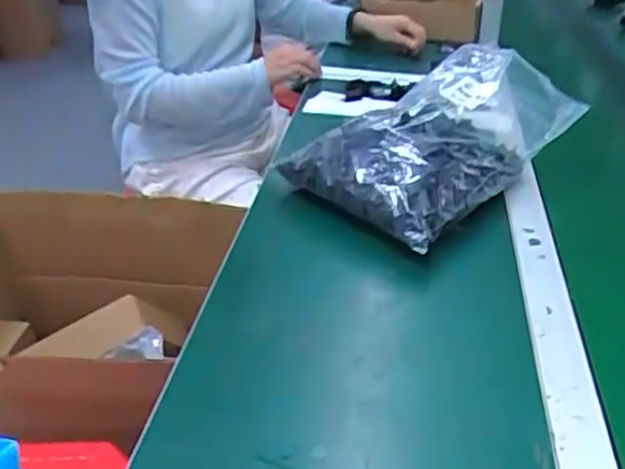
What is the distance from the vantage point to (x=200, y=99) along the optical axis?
113.5 centimetres

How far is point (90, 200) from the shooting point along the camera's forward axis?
1210 millimetres

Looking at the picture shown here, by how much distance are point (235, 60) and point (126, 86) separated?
7.60 inches

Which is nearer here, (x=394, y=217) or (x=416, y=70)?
(x=394, y=217)

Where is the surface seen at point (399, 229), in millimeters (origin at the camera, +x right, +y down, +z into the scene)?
(87, -5, 644)

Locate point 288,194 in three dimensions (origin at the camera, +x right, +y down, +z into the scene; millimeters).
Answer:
(-28, -48, 770)

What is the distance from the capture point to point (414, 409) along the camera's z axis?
493mm

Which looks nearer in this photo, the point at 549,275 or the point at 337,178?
the point at 549,275

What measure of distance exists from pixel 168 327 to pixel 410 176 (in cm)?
76.5

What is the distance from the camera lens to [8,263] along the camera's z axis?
4.209 ft

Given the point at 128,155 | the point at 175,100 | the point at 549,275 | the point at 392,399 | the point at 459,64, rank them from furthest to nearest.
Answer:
the point at 128,155, the point at 175,100, the point at 459,64, the point at 549,275, the point at 392,399

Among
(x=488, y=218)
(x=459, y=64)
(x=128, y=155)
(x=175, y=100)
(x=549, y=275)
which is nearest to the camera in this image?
(x=549, y=275)

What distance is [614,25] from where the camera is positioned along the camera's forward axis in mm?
1318

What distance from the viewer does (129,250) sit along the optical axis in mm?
1244

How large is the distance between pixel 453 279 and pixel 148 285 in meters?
0.789

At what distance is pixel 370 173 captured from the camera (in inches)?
26.42

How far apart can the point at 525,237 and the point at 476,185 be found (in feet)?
0.253

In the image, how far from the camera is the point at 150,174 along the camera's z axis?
126.3 cm

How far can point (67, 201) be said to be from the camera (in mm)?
1215

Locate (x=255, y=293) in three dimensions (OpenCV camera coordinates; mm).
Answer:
(-51, 53, 590)

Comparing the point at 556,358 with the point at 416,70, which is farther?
the point at 416,70

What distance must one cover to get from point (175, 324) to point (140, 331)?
7.21 inches

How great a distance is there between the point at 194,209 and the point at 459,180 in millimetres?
619
